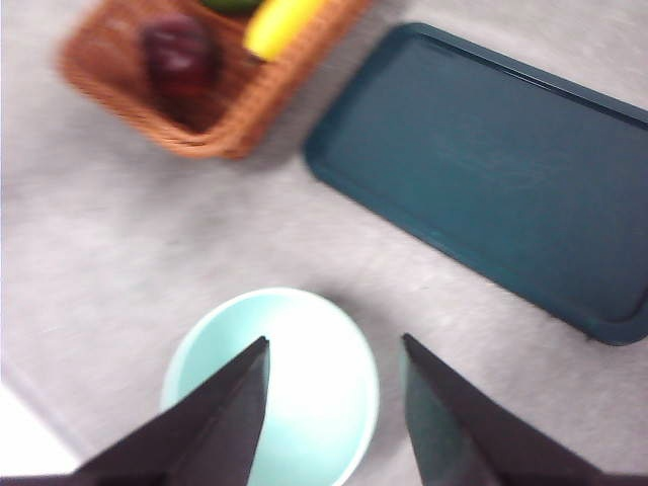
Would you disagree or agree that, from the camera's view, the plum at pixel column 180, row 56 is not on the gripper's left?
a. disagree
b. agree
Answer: a
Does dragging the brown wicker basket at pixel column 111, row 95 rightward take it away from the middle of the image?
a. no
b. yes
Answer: a
